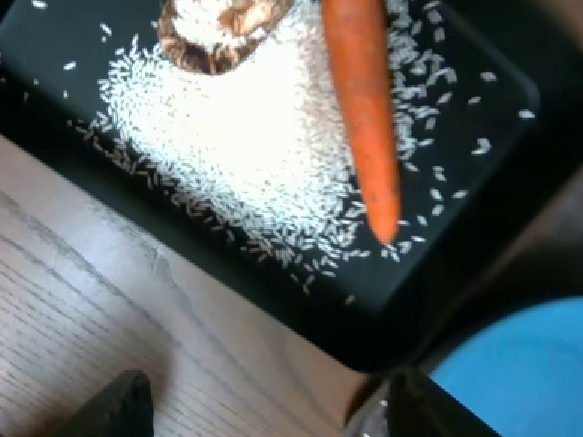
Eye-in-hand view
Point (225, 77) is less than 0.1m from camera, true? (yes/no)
no
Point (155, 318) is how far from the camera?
0.270m
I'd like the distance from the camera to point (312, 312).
0.274m
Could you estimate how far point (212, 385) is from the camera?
0.282m
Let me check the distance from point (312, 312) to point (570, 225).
0.156m
